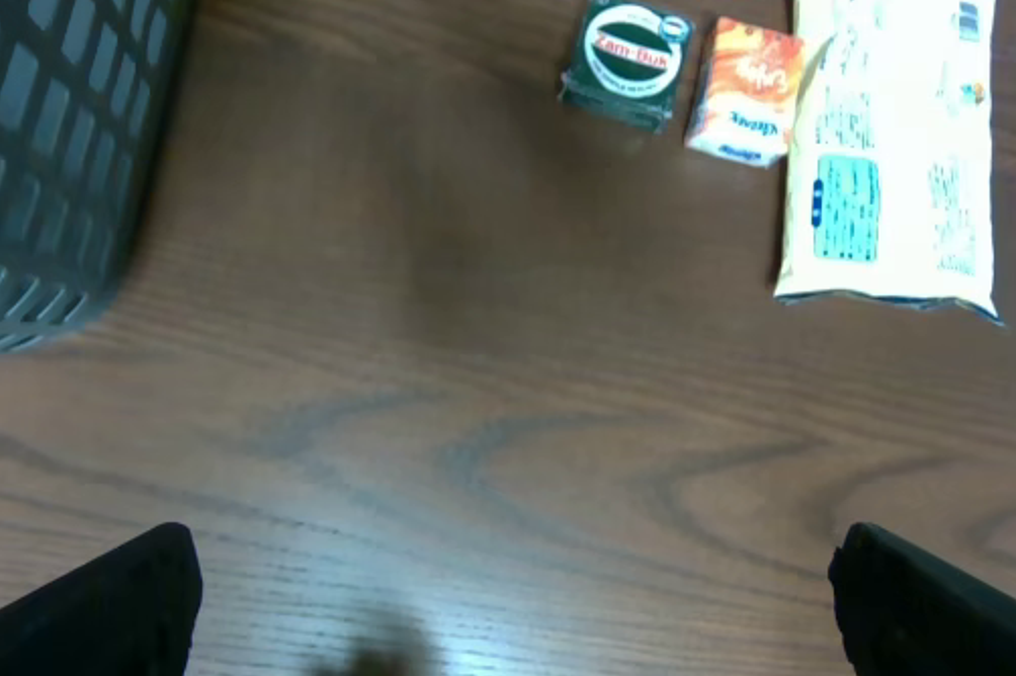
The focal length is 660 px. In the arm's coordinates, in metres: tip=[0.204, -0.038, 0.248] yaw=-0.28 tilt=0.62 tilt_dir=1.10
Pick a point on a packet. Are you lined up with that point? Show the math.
Packet: at (891, 150)
Going straight down, the gripper lands at: (442, 469)
Offset right in the picture ≈ 0.242 m
Offset up in the picture ≈ 0.175 m
Picture right, in the arm's axes = (cos(yaw), sin(yaw)) = (cos(-0.28), sin(-0.28)) = (0.961, -0.276)
Picture up, in the arm's axes = (-sin(yaw), cos(yaw)) = (0.276, 0.961)
Move = offset right × picture right + offset up × picture up = 0.242 × (0.961, -0.276) + 0.175 × (0.276, 0.961) = (0.281, 0.101) m
New position = tip + move = (0.204, -0.038) + (0.281, 0.101) = (0.485, 0.063) m
Length of the move = √(0.281² + 0.101²) = 0.299 m
Lined up (within 0.02 m)? 0.299 ≥ 0.02, so no
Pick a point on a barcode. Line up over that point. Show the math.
Barcode: at (972, 25)
Going straight down, the gripper lands at: (442, 469)
Offset right in the picture ≈ 0.297 m
Offset up in the picture ≈ 0.254 m
Picture right, in the arm's axes = (cos(yaw), sin(yaw)) = (cos(-0.28), sin(-0.28)) = (0.961, -0.276)
Picture up, in the arm's axes = (-sin(yaw), cos(yaw)) = (0.276, 0.961)
Move = offset right × picture right + offset up × picture up = 0.297 × (0.961, -0.276) + 0.254 × (0.276, 0.961) = (0.356, 0.162) m
New position = tip + move = (0.204, -0.038) + (0.356, 0.162) = (0.560, 0.124) m
Length of the move = √(0.356² + 0.162²) = 0.391 m
Lined up to begin with (within 0.02 m)? 0.391 ≥ 0.02, so no
